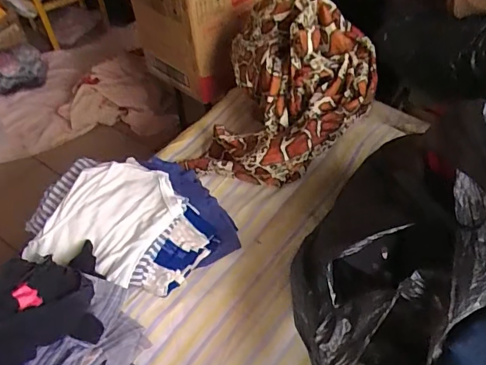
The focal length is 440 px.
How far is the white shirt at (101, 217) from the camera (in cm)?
82.4
